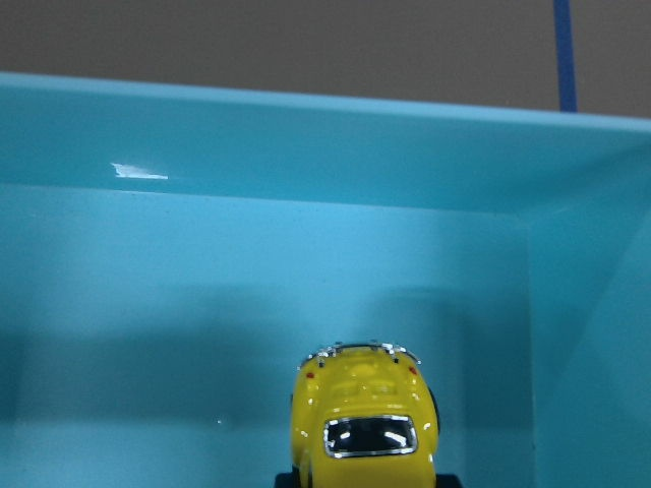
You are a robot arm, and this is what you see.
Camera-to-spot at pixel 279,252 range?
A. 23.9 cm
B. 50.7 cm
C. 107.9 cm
A
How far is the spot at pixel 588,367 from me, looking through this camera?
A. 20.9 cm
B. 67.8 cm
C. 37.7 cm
A
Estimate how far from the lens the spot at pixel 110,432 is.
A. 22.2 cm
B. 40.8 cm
A
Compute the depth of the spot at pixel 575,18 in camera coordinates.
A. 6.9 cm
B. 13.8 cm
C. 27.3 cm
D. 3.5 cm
C
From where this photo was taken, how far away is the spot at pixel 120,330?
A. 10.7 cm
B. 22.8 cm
B
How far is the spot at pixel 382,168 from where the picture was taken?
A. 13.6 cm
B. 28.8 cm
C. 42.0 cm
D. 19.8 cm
D
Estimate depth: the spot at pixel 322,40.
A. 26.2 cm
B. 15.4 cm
A
